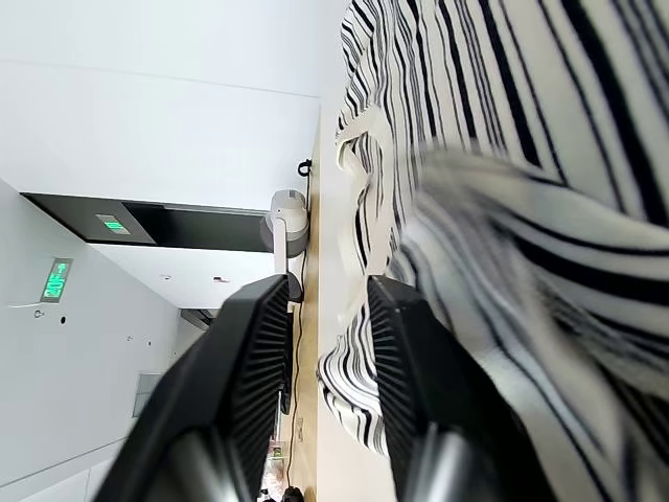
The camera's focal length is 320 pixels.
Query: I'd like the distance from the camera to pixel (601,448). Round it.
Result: 3 inches.
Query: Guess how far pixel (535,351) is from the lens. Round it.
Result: 3 inches.
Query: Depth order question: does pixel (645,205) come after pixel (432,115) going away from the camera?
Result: No.
